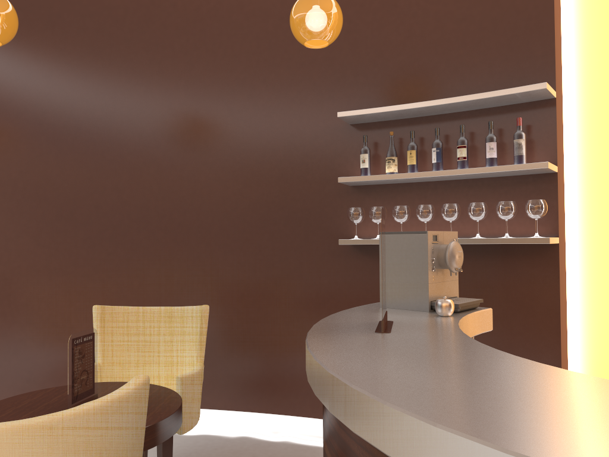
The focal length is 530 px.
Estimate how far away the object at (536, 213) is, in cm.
308.2
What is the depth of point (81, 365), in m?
2.299
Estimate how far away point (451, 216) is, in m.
3.300
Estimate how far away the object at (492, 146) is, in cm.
323.7
